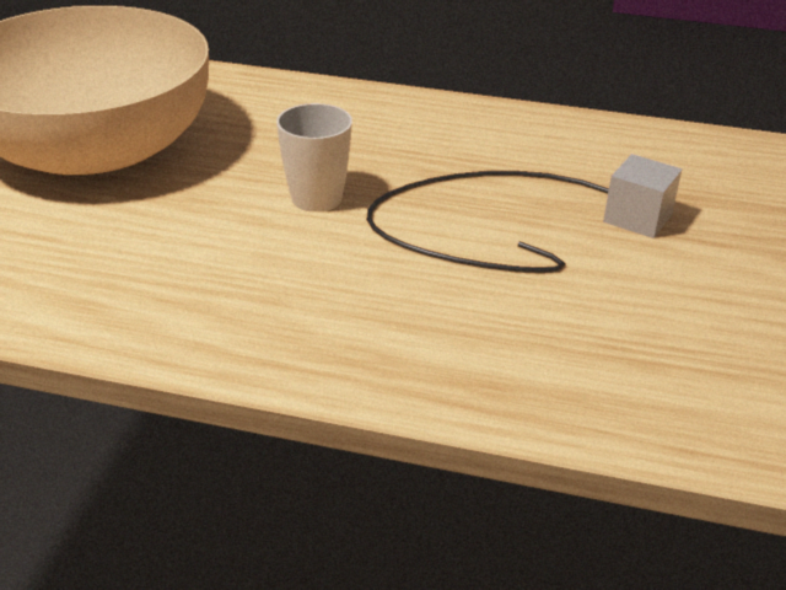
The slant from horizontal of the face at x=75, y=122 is 89°.
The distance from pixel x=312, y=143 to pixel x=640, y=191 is 309 millimeters.
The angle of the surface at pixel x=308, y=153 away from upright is 4°.
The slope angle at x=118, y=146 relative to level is 69°.
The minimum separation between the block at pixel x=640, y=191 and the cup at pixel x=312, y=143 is 249 millimeters.
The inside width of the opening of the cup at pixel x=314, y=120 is 67 millimeters.
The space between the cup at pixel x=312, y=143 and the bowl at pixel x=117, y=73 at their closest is 95 millimeters.
